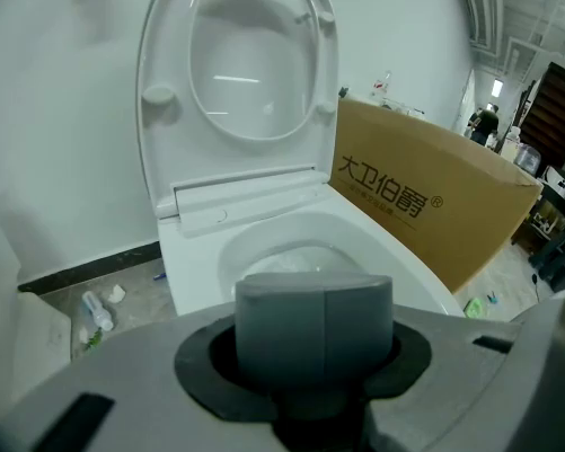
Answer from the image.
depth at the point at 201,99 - 221 mm
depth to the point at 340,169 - 634 mm
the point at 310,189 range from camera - 361 mm
